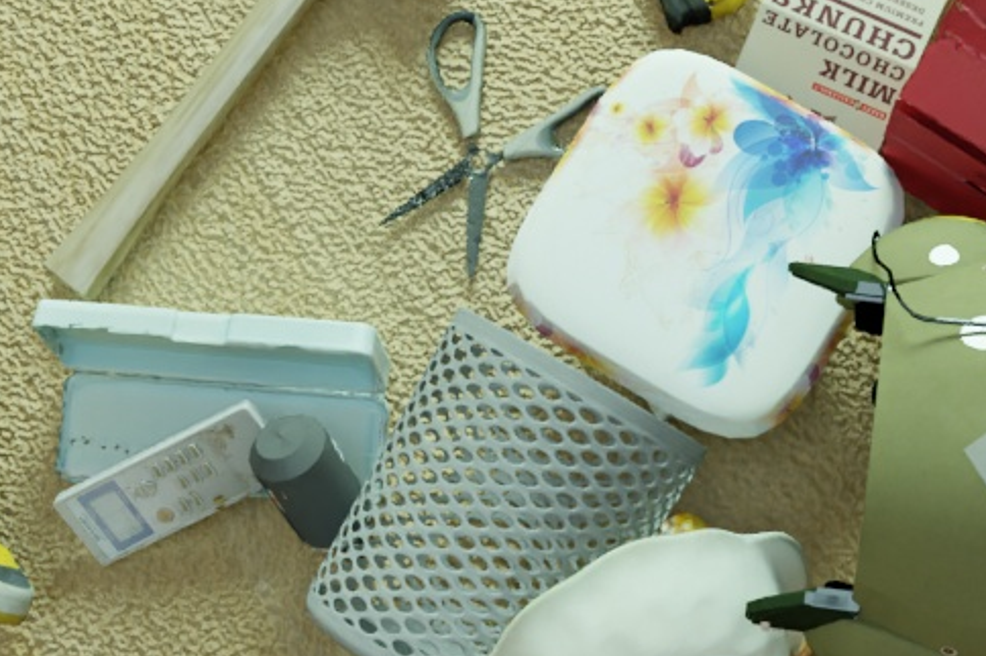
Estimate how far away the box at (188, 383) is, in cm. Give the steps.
Edge pixels: (63, 391), (388, 385)
Physical size parallel to the image plane ~ 18.7 cm
Size in pixels = sqrt((388 - 63)**2 + (391 - 385)**2) = 325 px
Focal length ~ 1870 px
Distance from the camera = focal length * physical size / size in pixels = 1870 * 18.7 / 325 = 107.6 cm
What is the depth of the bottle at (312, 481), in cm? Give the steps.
Edge pixels: (267, 421), (342, 525)
Physical size parallel to the image plane ~ 7.2 cm
Size in pixels = sqrt((342 - 267)**2 + (525 - 421)**2) = 128 px
Distance from the camera = focal length * physical size / size in pixels = 1870 * 7.2 / 128 = 105.2 cm
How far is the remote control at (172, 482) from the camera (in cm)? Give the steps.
Edge pixels: (64, 521), (265, 422)
Physical size parallel to the image plane ~ 12.8 cm
Size in pixels = sqrt((265 - 64)**2 + (521 - 422)**2) = 224 px
Distance from the camera = focal length * physical size / size in pixels = 1870 * 12.8 / 224 = 106.9 cm
